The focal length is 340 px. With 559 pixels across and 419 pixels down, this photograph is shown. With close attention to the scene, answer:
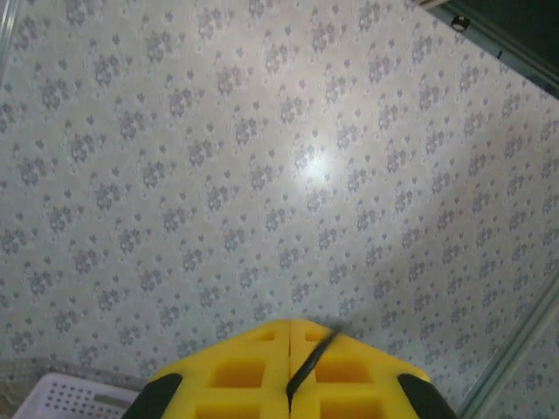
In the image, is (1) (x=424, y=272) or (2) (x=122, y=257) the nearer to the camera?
(2) (x=122, y=257)

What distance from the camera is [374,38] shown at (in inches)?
23.03

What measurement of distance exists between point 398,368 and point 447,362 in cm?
96.3

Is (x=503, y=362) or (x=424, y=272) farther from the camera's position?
(x=503, y=362)

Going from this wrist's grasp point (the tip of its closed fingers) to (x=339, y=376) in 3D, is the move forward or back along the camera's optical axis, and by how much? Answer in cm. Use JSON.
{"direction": "back", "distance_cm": 2.1}

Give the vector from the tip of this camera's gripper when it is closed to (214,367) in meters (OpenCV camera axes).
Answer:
(-0.015, -0.004, -0.026)

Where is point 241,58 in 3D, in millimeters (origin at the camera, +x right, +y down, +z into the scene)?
(-69, -245, 554)

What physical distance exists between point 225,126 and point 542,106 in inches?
25.18

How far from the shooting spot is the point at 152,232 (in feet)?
2.014

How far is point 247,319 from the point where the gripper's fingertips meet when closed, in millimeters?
648

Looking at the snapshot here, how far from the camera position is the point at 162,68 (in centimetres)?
53.6

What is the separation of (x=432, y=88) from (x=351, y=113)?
16.4 cm

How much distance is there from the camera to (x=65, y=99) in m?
0.522

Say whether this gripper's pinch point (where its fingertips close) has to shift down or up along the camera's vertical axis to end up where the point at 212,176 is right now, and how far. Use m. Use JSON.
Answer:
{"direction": "up", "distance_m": 0.094}

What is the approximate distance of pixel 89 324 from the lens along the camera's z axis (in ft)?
2.111

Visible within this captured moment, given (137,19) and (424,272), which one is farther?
(424,272)

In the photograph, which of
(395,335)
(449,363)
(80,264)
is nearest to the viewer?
(80,264)

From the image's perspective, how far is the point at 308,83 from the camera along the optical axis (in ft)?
1.924

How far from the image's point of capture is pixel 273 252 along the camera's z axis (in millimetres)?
673

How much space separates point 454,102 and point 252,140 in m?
0.393

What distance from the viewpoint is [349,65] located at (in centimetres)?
59.1

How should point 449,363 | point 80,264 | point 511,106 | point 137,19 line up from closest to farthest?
1. point 137,19
2. point 80,264
3. point 511,106
4. point 449,363

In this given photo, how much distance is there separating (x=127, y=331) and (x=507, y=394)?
36.32 inches

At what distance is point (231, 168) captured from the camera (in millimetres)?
606

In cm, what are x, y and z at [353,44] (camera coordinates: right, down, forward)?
(11.9, -28.3, 58.1)

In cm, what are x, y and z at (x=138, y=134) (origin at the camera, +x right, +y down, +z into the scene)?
(-23.8, -12.3, 55.9)

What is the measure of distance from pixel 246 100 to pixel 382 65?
0.813 ft
